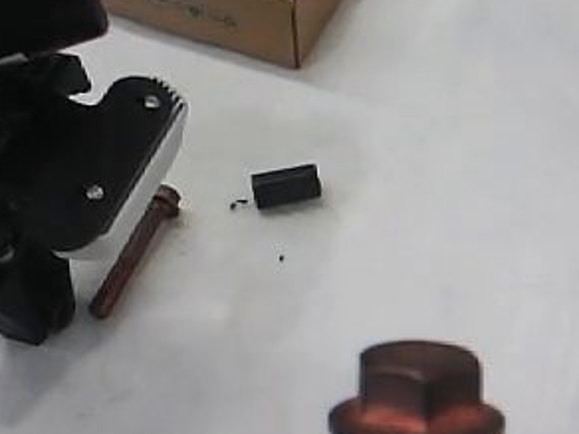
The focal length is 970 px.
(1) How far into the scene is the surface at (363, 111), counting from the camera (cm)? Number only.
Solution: 54.9
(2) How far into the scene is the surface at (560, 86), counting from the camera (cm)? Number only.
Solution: 55.3
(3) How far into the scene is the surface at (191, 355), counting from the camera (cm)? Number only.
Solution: 46.4
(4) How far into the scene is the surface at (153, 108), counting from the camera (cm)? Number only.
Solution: 35.6
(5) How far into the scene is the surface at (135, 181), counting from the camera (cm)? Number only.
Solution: 34.2
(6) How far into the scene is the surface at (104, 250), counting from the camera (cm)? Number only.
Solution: 34.3
